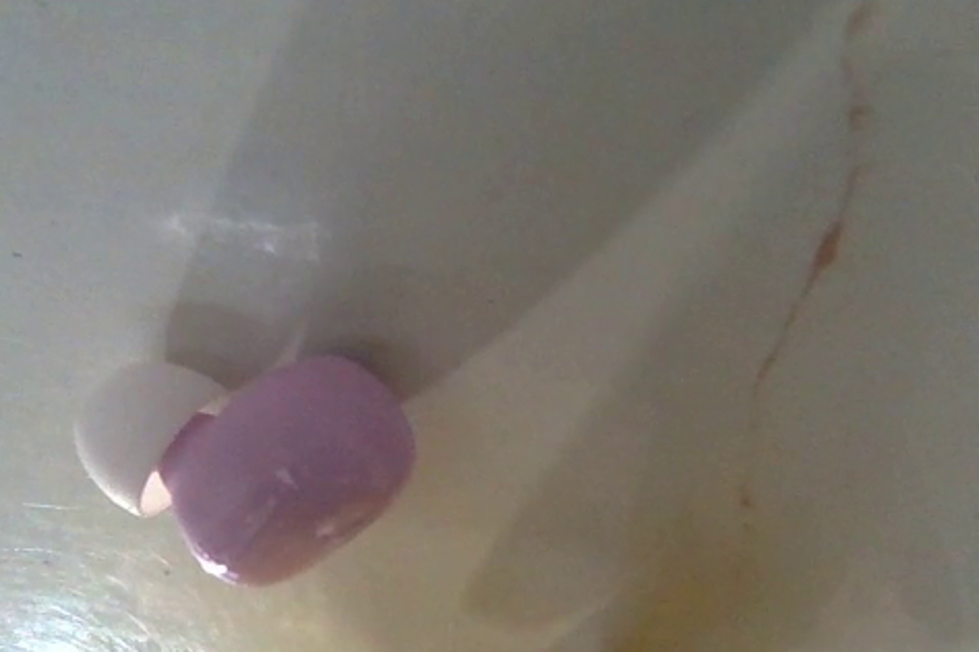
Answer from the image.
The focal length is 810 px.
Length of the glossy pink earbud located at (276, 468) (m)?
about 0.025 m

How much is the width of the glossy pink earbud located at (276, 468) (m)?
about 0.015 m

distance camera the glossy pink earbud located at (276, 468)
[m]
about 0.059 m

